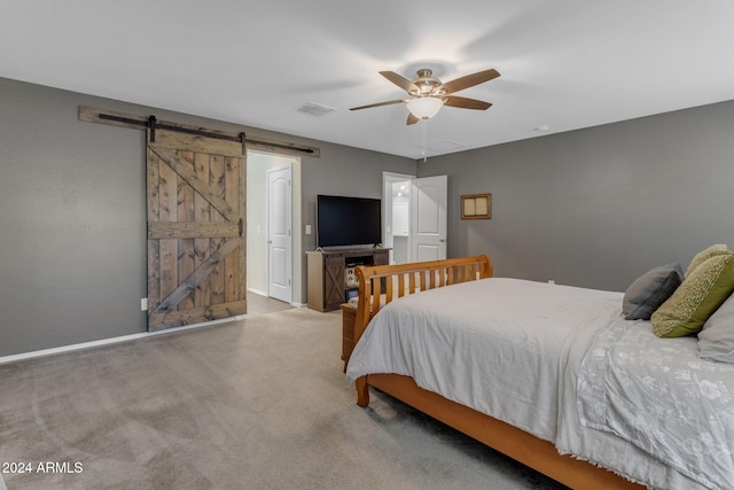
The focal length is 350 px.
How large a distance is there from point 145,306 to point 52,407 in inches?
62.2

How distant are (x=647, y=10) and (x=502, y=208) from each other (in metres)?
3.56

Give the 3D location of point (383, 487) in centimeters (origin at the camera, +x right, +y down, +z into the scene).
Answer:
(8, 116, 168)

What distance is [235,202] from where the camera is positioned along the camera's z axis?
449 cm

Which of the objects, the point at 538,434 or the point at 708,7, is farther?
the point at 708,7

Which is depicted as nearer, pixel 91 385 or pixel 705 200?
pixel 91 385

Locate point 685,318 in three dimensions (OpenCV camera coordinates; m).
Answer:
(1.38, 0.32, 1.52)

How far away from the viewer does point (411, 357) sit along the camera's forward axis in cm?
208

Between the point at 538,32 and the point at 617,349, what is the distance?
2081mm

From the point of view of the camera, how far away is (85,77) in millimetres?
3088

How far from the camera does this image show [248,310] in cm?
508

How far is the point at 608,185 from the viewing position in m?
4.46

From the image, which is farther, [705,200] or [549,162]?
[549,162]

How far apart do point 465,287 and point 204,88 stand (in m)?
3.03

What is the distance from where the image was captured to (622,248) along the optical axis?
4367 mm

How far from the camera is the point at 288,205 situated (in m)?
5.40

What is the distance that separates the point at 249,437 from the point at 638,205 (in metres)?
4.82

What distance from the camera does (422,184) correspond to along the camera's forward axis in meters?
6.55

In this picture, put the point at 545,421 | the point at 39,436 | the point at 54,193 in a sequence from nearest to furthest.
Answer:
the point at 545,421, the point at 39,436, the point at 54,193

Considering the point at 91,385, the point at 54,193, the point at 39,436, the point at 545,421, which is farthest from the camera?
the point at 54,193

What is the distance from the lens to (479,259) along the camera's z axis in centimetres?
365

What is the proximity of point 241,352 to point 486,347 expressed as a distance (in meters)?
2.51

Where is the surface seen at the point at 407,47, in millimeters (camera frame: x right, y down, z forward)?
(298, -1443, 2559)
